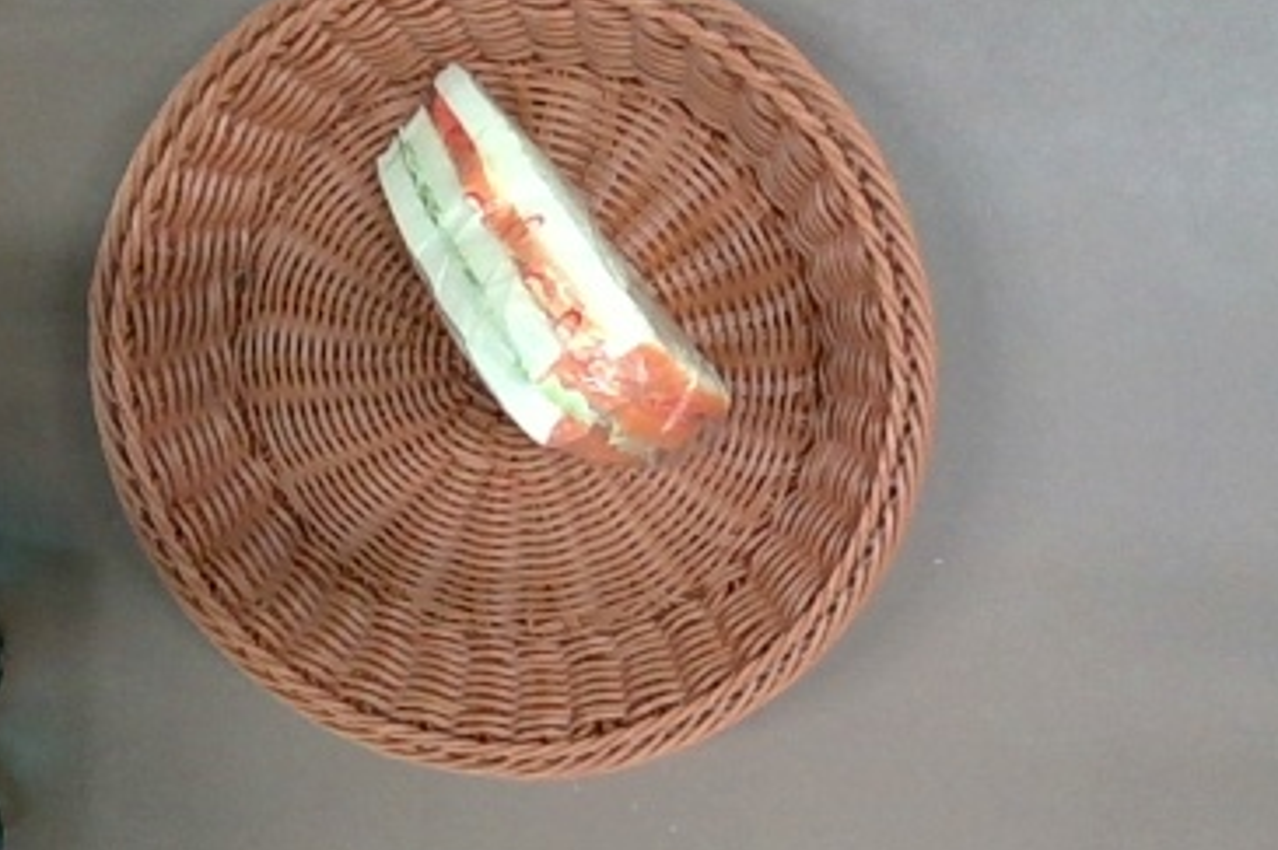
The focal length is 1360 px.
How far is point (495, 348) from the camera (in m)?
0.397
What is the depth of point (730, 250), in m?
0.487
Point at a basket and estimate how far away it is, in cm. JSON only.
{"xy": [316, 585], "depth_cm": 52.4}
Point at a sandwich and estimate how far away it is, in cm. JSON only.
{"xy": [551, 271], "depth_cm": 39.8}
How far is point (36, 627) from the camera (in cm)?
55.7
